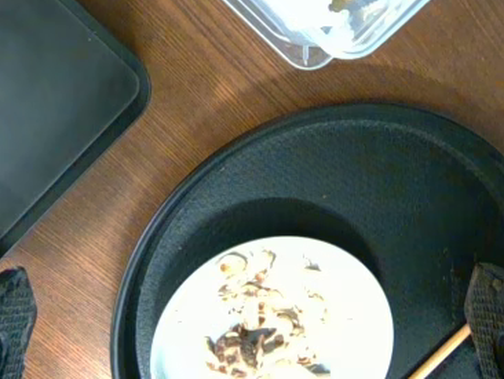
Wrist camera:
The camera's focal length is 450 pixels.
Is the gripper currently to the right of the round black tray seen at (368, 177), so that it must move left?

No

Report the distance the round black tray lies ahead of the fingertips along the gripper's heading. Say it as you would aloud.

Two hundred twenty-six millimetres

